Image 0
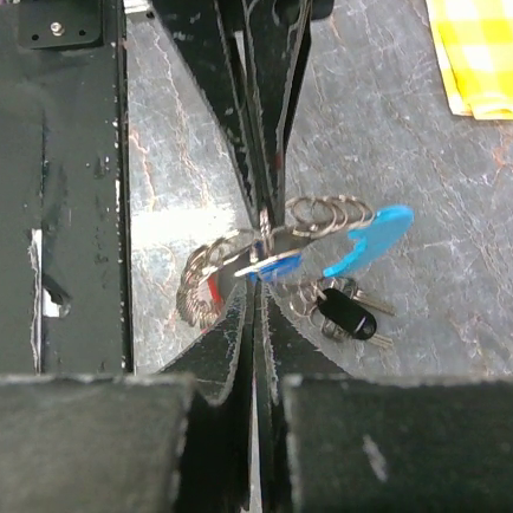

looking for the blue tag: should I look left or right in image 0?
right
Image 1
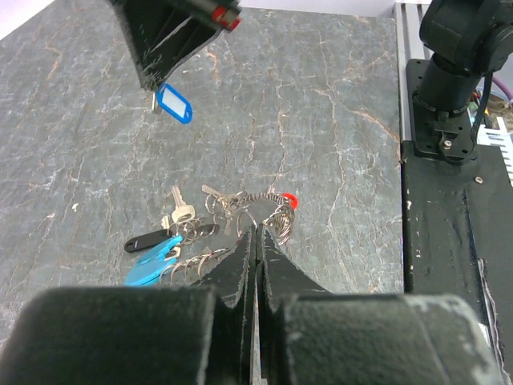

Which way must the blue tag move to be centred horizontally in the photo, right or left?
right
